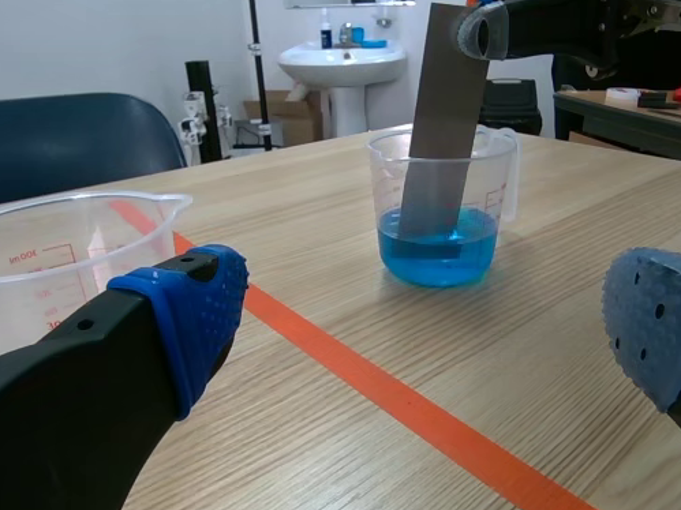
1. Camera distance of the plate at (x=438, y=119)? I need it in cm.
roughly 32.6 centimetres
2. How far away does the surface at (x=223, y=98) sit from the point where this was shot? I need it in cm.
roughly 240.0 centimetres
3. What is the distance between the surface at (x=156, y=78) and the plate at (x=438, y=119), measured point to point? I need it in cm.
roughly 216.5 centimetres
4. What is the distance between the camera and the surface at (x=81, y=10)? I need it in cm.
roughly 203.2 centimetres
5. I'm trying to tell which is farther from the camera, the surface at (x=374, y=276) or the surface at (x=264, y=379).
the surface at (x=374, y=276)
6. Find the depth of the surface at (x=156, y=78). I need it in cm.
roughly 223.6 centimetres
